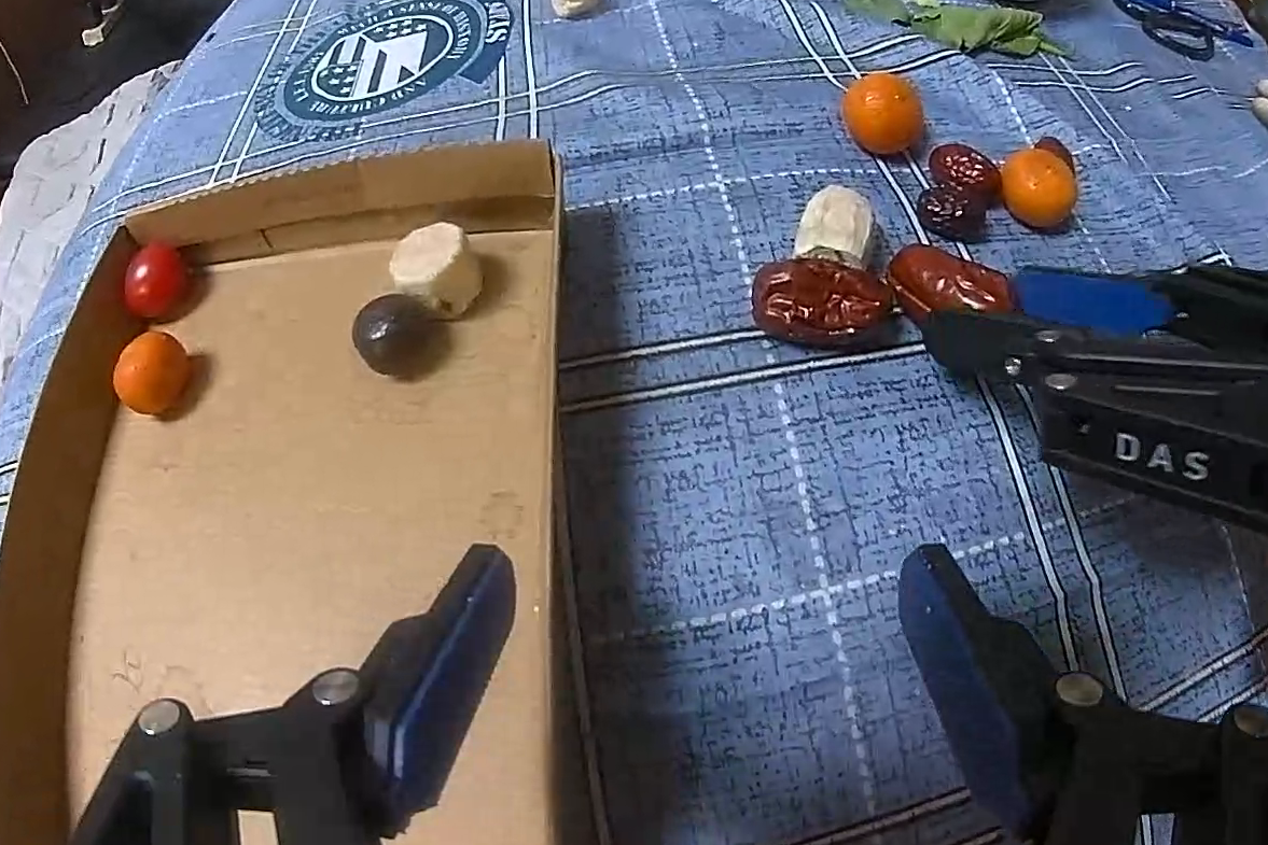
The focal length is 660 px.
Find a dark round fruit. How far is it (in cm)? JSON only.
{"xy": [393, 334], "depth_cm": 18.6}
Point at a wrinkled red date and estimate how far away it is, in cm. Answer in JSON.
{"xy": [800, 300], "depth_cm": 19.8}
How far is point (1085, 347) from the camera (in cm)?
13.5
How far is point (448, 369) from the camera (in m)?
0.201
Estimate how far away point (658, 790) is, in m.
0.144
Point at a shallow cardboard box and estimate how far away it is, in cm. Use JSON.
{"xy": [220, 552], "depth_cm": 16.3}
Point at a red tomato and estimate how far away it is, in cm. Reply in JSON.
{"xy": [154, 285], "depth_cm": 19.4}
